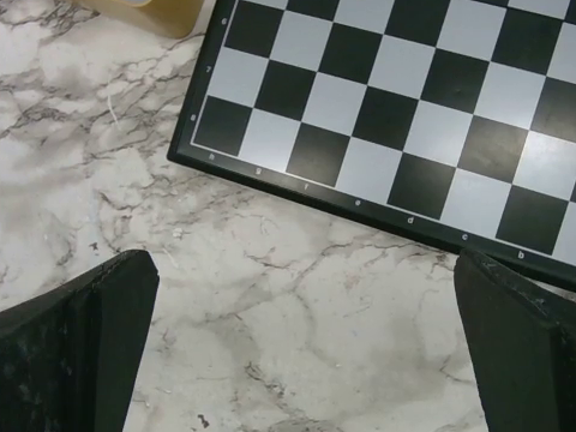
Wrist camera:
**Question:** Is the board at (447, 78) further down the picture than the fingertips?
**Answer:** no

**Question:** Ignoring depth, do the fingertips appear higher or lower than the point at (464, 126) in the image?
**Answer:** lower

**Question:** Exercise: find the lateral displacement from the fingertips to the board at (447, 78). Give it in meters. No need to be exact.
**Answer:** 0.08 m right

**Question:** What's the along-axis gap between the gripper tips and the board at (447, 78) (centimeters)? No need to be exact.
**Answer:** approx. 16 cm

